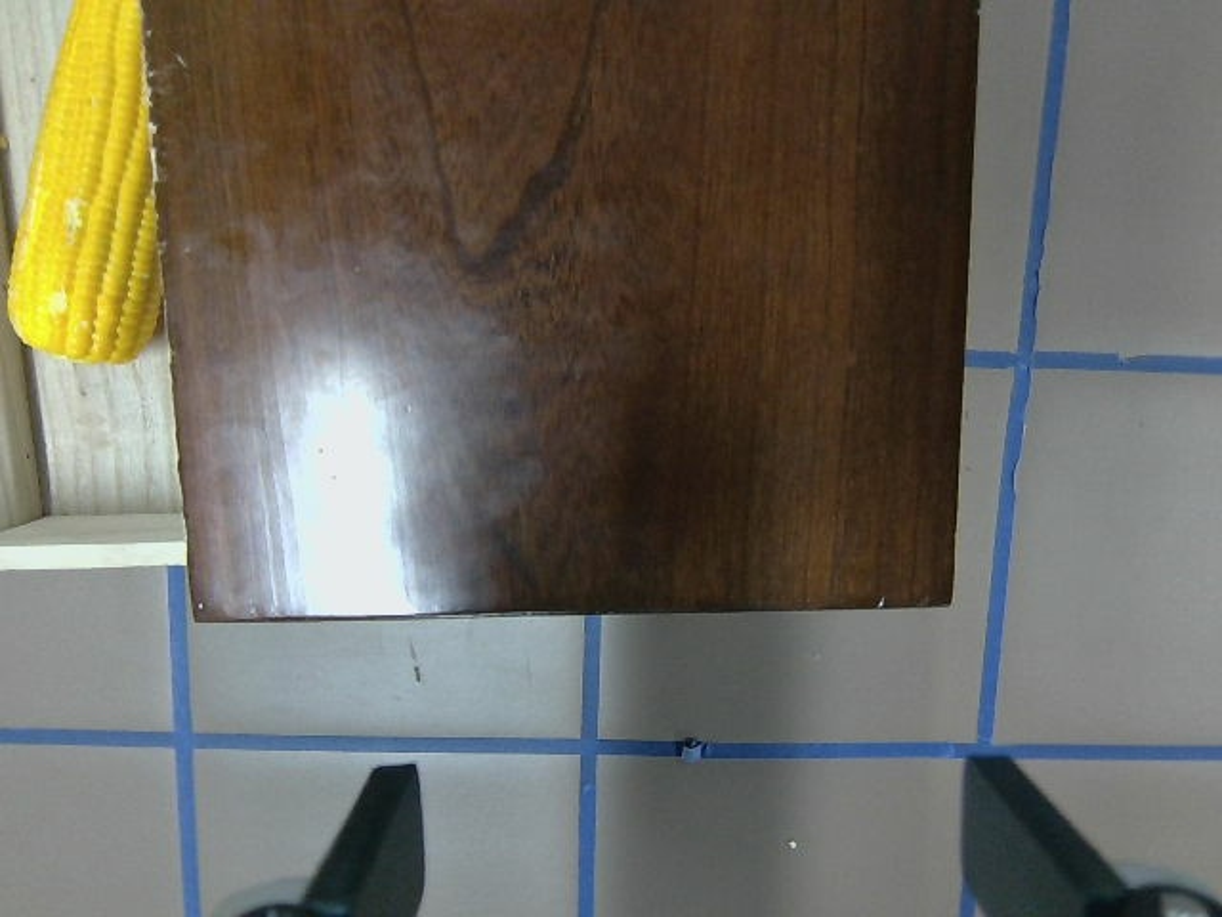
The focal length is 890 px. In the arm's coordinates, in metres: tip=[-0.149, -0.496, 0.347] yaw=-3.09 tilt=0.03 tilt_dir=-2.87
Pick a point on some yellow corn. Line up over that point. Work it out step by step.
Yellow corn: pixel (86, 266)
Where the gripper would land: (643, 586)
Offset right in the picture ≈ -0.201 m
Offset up in the picture ≈ 0.118 m
Picture right, in the arm's axes = (cos(yaw), sin(yaw)) = (cos(-3.09), sin(-3.09)) = (-0.999, -0.052)
Picture up, in the arm's axes = (-sin(yaw), cos(yaw)) = (0.052, -0.999)
Move = offset right * picture right + offset up * picture up = -0.201 * (-0.999, -0.052) + 0.118 * (0.052, -0.999) = (0.207, -0.107) m
Target = tip + move = (-0.149, -0.496) + (0.207, -0.107) = (0.058, -0.603) m
Distance to move = sqrt(0.207^2 + (-0.107)^2) = 0.233 m
Already lined up (within 0.02 m)? 0.233 >= 0.02, so no
